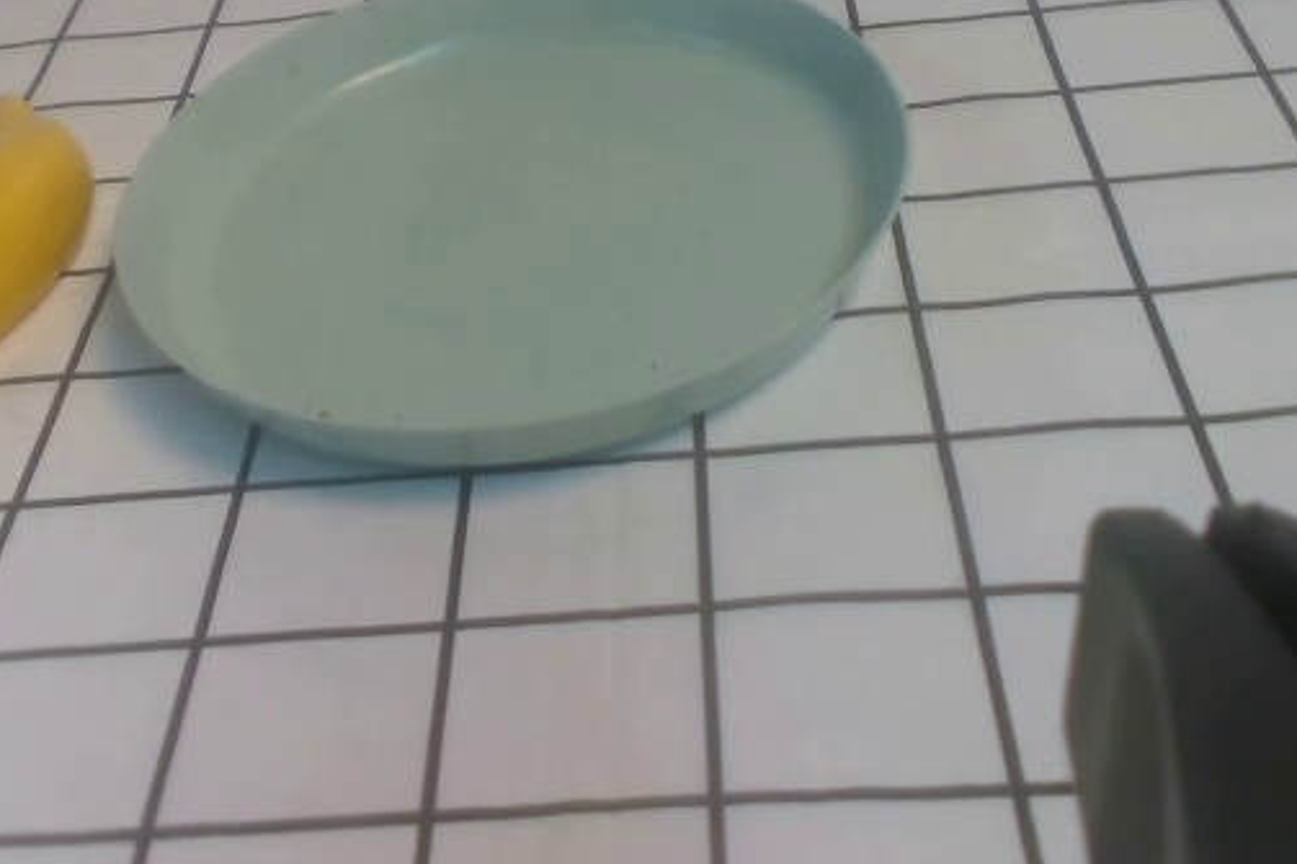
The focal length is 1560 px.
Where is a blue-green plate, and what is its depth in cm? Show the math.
Position in the image: (516, 215)
Endpoints: (118, 271), (907, 159)
Size in the image = √((907 − 118)² + (271 − 159)²) = 797 px
Physical size ≈ 18.6 cm
Depth = focal length × physical size / size in the image = 1560 × 18.6 / 797 = 36.4 cm
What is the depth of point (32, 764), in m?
0.29
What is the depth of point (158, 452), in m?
0.34
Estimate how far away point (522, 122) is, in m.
0.42
